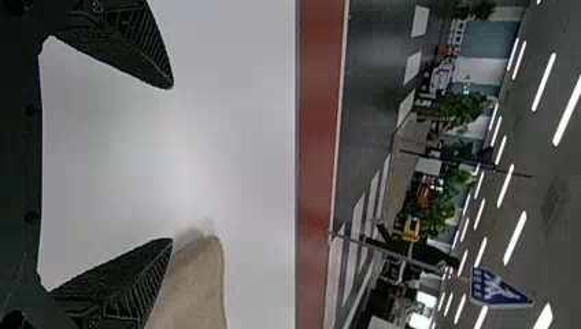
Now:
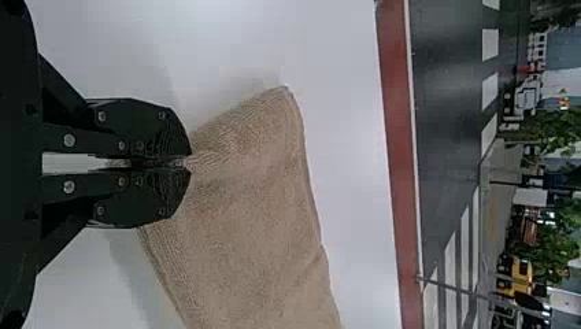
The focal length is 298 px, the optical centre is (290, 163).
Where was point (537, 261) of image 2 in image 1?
[424, 219]
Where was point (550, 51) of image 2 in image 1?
[465, 39]
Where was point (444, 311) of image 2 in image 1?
[346, 261]
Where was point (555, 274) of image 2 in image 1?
[435, 230]
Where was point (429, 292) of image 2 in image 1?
[335, 245]
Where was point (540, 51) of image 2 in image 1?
[458, 37]
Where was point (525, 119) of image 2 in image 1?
[436, 98]
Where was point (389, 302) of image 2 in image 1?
[285, 261]
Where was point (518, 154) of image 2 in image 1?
[426, 128]
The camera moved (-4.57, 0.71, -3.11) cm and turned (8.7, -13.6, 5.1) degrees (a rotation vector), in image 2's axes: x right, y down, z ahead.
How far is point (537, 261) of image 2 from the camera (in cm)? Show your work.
Match in image 1: (424, 219)
Lens distortion: small
Corrected for the turn = (424, 219) rotated by (-8.7, 13.6, -5.1) degrees = (538, 263)
Parallax in y = 263 - 261 = 2 px, too small to triangulate
Estimated depth ≈ 833.1 cm
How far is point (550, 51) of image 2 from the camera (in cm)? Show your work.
Match in image 1: (465, 39)
Lens distortion: small
Corrected for the turn = (465, 39) rotated by (-8.7, 13.6, -5.1) degrees = (550, 52)
Parallax in y = 52 - 51 = 1 px, too small to triangulate
Estimated depth ≈ 1120.9 cm
